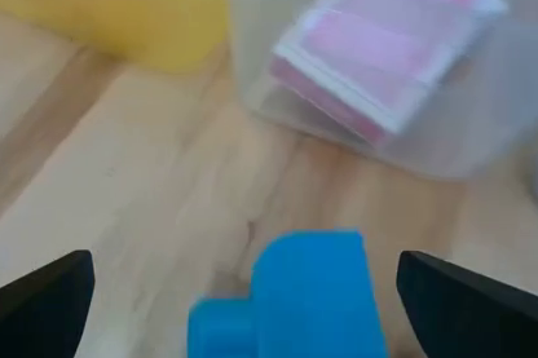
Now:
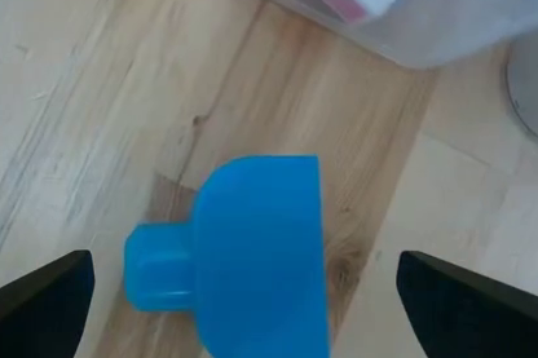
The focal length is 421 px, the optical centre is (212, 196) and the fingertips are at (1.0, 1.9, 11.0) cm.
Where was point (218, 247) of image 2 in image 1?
[276, 305]
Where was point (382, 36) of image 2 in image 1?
[406, 154]
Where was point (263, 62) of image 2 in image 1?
[304, 180]
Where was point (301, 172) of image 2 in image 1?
[346, 244]
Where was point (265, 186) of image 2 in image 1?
[314, 253]
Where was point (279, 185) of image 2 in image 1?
[327, 252]
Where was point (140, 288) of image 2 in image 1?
out of view
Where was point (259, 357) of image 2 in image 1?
out of view
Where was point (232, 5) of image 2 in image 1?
[276, 140]
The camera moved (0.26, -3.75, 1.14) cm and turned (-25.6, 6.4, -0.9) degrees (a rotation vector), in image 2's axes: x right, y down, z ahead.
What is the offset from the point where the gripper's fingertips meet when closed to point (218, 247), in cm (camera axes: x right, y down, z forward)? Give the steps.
Match in image 1: (276, 305)
Lens distortion: small
Without the rotation = (276, 305) rotated by (25.6, -6.4, 0.9) degrees = (227, 114)
Shift in y = 114 − 247 = -133 px
Pixels from centre = 114 − 196 = -82 px
Depth = (focal length × move down − pixels from centre × move ahead) / shift = (421 × (-3.75) − (-82) × 1.14) / (-133) = (-1578.75 − (-93.48)) / (-133) = -1485.27 / (-133) = 11.2 cm
Right of the camera = (x − centre x) × depth / focal length = (218 − 212) × 11.2 / 421 = 0.2 cm
Down from the camera = (y − centre y) × depth / focal length = (247 − 196) × 11.2 / 421 = 1.4 cm
Offset = (right, down, depth) − fingertips = (0.2, 1.4, 11.2) − (1.0, 1.9, 11.0) = (-0.8, -0.5, 0.2) cm
Between the fingers? yes
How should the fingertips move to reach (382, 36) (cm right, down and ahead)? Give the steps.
Match in image 1: (406, 154)
Lens distortion: small
Without the rotation = (406, 154) rotated by (25.6, -6.4, 0.9) degrees = (378, -49)
Shift in y = -49 − 36 = -85 px
Pixels from centre = -49 − 196 = -245 px
Depth = (focal length × move down − pixels from centre × move ahead) / shift = (421 × (-3.75) − (-245) × 1.14) / (-85) = (-1578.75 − (-279.3)) / (-85) = -1299.45 / (-85) = 15.3 cm
Right of the camera = (x − centre x) × depth / focal length = (382 − 212) × 15.3 / 421 = 6.2 cm
Down from the camera = (y − centre y) × depth / focal length = (36 − 196) × 15.3 / 421 = -5.8 cm
Offset = (right, down, depth) − fingertips = (6.2, -5.8, 15.3) − (1.0, 1.9, 11.0) = (5.2, -7.7, 4.3) cm
Between the fingers? no
